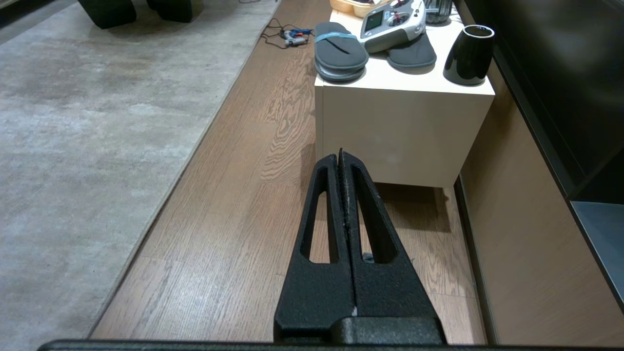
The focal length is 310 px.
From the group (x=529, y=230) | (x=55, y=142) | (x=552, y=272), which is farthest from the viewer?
(x=55, y=142)

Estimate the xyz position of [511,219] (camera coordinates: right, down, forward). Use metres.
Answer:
(0.413, 0.096, 0.636)

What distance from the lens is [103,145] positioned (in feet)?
3.773

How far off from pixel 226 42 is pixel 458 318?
5.430 feet

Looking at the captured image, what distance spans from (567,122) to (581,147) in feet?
0.209

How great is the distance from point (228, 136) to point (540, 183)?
96.9cm

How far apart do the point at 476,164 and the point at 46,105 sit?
1.665 metres

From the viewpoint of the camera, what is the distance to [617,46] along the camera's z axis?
43.8 cm

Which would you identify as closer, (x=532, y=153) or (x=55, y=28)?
(x=532, y=153)

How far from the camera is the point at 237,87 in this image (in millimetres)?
1409

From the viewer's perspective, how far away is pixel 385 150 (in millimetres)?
788

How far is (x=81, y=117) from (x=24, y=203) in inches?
17.48

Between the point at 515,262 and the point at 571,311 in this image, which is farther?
the point at 515,262

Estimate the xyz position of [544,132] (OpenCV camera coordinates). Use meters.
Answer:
(0.430, -0.073, 0.566)

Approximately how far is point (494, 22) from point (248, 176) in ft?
2.735

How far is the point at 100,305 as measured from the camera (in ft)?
2.435

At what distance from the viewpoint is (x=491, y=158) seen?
751mm

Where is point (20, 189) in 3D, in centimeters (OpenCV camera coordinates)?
(-94.0, 5.6, 100.9)

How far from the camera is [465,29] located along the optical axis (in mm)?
644

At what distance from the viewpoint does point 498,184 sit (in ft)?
2.307

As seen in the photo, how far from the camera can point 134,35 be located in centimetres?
178.7

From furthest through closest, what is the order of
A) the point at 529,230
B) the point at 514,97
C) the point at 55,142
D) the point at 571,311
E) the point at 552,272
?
the point at 55,142
the point at 514,97
the point at 529,230
the point at 552,272
the point at 571,311

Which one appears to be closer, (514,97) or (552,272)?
(552,272)
